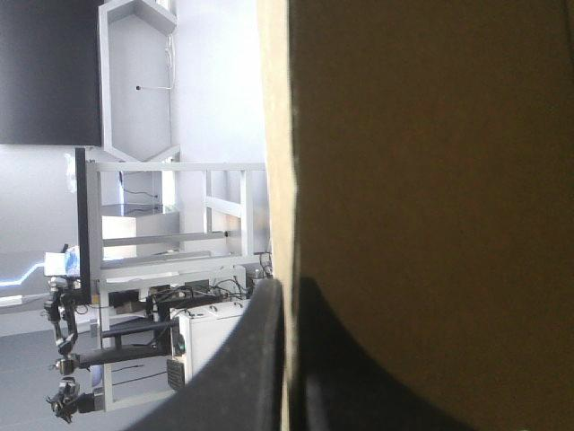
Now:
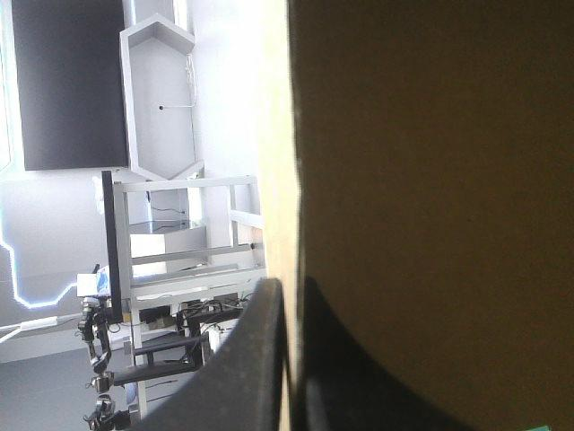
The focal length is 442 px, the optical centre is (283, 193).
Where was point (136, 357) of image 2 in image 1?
[103, 340]
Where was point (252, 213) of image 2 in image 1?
[228, 200]
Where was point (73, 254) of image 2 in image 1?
[41, 233]
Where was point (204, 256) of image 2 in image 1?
[176, 241]
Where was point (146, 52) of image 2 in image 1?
[125, 29]
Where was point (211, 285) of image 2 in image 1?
[182, 270]
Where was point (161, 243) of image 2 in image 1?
[132, 227]
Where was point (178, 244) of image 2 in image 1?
[149, 228]
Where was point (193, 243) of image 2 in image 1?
[165, 228]
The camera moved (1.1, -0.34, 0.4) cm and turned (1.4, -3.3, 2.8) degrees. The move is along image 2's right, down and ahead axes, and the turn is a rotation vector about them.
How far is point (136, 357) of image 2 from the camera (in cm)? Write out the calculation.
Same point in image 1: (103, 340)
Lens distortion: small
With the camera's turn undone = (103, 340) rotated by (-1.4, 3.3, -2.8) degrees = (138, 357)
Shift in x = 138 - 136 = 2 px, too small to triangulate
Depth ~ 249.4 cm
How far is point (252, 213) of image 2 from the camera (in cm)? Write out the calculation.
Same point in image 1: (228, 200)
Lens distortion: small
With the camera's turn undone = (228, 200) rotated by (-1.4, 3.3, -2.8) degrees = (254, 213)
Shift in x = 254 - 252 = 2 px, too small to triangulate
Depth ~ 318.6 cm
